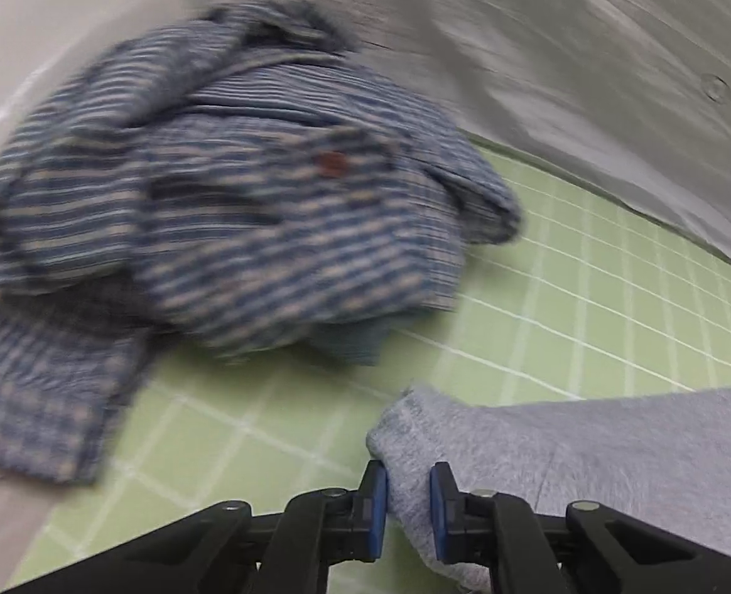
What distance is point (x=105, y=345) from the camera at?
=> Approximately 21.6cm.
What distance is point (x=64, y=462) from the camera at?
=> Approximately 16.8cm.
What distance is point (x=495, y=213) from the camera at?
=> Approximately 27.4cm.
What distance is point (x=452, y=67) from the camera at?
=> Approximately 46.2cm.
